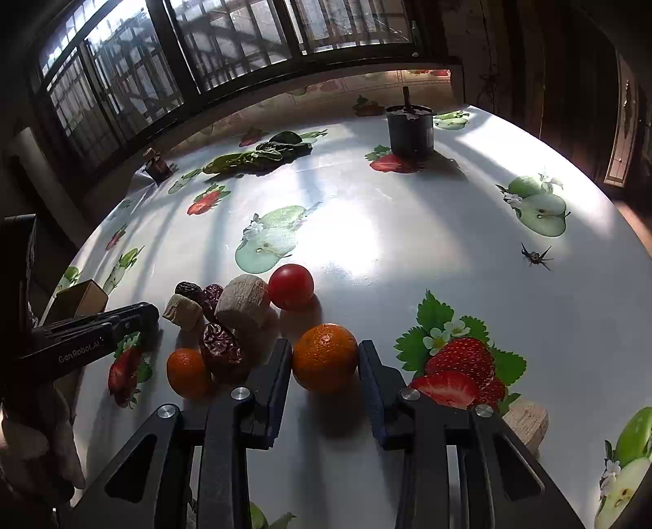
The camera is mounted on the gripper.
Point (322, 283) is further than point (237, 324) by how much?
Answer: 1.1 inches
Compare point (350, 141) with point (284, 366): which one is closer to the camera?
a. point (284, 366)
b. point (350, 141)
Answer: a
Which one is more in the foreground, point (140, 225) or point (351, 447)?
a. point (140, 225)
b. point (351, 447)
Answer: b
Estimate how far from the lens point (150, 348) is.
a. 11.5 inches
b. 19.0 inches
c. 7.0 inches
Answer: c
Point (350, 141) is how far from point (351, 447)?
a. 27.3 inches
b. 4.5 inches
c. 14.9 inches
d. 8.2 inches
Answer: c
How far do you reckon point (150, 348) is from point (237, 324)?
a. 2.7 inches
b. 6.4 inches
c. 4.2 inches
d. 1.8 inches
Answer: c
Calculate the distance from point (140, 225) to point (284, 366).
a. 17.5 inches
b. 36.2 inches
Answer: a
